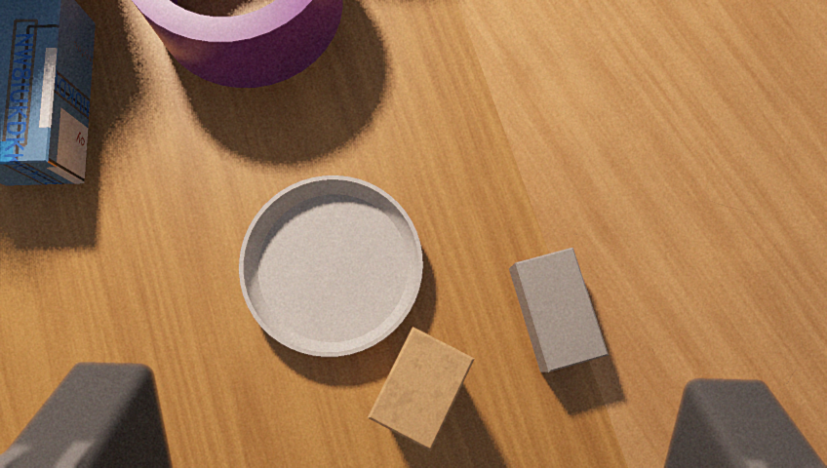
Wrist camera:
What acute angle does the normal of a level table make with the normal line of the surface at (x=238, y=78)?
90°
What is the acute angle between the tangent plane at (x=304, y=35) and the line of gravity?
0°
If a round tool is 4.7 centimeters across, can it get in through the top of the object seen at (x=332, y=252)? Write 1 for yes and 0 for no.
1
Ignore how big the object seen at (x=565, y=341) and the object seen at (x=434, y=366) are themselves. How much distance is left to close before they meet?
3.9 centimeters
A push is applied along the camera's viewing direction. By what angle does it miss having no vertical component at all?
78°
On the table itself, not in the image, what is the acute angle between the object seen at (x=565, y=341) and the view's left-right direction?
75°
